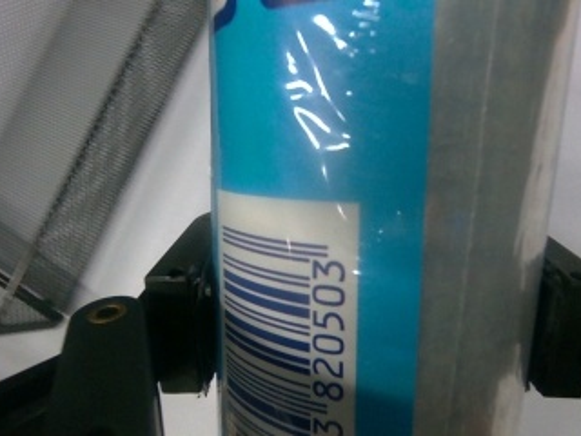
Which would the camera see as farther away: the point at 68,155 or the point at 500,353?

The point at 68,155.

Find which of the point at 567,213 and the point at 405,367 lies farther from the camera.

The point at 567,213.

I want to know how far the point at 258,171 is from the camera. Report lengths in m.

Around 0.061 metres.

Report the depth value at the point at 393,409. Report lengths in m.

Around 0.061 metres.

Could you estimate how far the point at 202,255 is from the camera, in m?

Around 0.080 metres.

